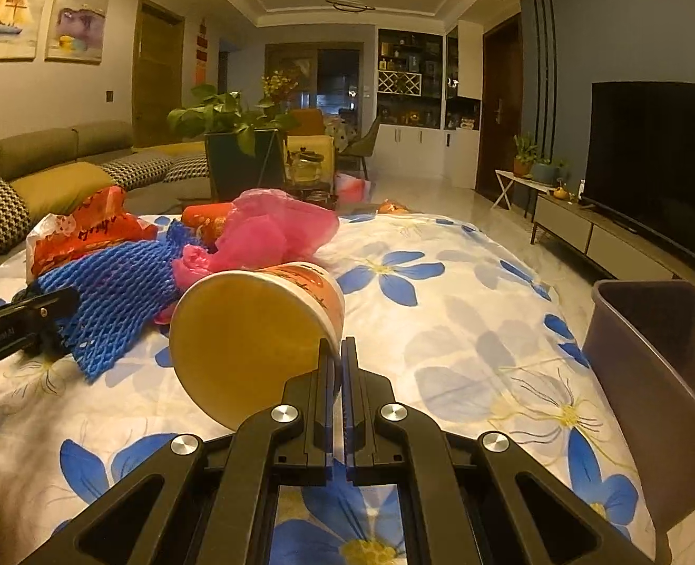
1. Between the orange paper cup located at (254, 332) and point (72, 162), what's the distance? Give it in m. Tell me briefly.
Close to 2.18 metres.
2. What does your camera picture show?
It shows a gripper beside a tipped-over paper cup and some bags and packaging on a flower-patterned cloth in a living room.
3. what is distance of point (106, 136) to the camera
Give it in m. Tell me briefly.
1.63 metres, roughly.
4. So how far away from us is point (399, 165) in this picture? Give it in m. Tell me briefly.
Approximately 4.64 metres.
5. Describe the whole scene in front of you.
A paper cup lies on its side by my gripper on a white cloth with blue flowers, with a blue foam net, a pink plastic bag and a red-and-white wrapper behind it. A grey bin stands to the right. Beyond is a living room with a sofa and cushions on the left, a television on a low cabinet on the right, and potted plants.
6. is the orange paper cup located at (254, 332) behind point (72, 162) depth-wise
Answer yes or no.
no
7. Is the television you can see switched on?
No, its screen is dark.
